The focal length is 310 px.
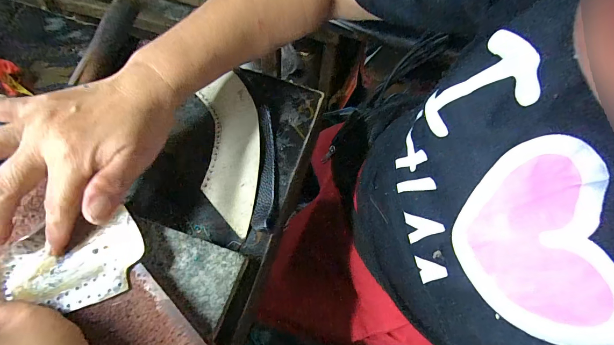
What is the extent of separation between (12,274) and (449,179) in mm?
336

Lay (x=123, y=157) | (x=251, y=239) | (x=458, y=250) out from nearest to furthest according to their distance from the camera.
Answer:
(x=123, y=157) < (x=458, y=250) < (x=251, y=239)

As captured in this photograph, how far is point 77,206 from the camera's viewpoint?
215 mm

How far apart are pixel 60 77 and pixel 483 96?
0.43 metres

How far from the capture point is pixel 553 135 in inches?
7.16

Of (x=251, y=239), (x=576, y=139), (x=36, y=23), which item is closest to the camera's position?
(x=576, y=139)

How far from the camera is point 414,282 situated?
26.3 cm

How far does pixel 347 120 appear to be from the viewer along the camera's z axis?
1.432ft

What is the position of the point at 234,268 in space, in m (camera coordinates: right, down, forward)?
(-0.060, 0.079, 0.251)

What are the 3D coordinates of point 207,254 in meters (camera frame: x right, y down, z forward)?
(-0.083, 0.068, 0.255)

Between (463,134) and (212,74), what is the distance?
211mm

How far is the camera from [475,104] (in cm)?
22.1

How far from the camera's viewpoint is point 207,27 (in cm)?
25.2

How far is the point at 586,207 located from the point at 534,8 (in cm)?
11.5

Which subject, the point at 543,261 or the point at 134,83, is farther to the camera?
the point at 134,83

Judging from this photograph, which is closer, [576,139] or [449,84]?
[576,139]

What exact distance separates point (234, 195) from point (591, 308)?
0.836 ft

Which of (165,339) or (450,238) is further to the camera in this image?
(450,238)

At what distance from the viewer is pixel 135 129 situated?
21.6 cm

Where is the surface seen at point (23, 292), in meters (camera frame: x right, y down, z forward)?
(-0.201, 0.085, 0.217)

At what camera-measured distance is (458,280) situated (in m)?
0.22

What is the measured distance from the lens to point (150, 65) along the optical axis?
0.23m

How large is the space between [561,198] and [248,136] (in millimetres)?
251
